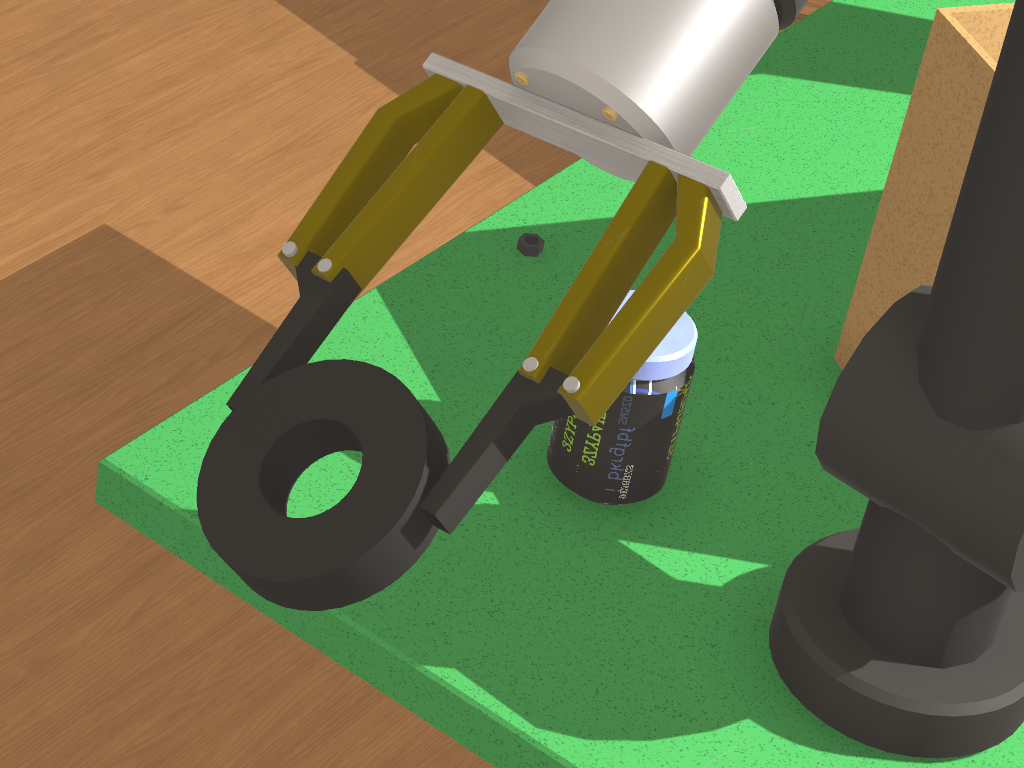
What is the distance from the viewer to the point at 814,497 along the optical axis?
4.656ft

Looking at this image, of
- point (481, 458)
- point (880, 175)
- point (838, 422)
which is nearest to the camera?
point (481, 458)

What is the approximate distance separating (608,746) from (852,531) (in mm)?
177

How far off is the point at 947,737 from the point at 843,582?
89 millimetres

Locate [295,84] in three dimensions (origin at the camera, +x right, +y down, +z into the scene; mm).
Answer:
(-248, -343, 3216)

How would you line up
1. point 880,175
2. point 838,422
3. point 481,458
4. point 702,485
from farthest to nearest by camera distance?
point 880,175 > point 702,485 > point 838,422 > point 481,458

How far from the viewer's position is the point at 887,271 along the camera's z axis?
145.5 centimetres

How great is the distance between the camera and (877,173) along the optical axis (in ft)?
5.484

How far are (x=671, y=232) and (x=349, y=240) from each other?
2.518ft

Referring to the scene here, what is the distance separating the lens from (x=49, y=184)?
9.784ft

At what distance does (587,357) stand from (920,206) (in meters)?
0.669

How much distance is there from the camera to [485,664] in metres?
1.284

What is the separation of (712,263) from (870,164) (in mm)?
900

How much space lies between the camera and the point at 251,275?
9.558 feet

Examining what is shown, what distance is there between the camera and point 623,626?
1320 mm

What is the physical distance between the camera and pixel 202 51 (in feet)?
10.626

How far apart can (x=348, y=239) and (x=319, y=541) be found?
10.2 centimetres

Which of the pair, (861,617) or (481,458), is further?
(861,617)

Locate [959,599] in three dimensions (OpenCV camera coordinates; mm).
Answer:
(200, 96, 1254)

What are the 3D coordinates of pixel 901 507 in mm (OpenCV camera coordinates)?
(171, 54, 1229)

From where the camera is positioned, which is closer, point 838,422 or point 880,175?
point 838,422

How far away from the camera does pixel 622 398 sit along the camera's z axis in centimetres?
134.0

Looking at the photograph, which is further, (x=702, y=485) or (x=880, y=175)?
(x=880, y=175)
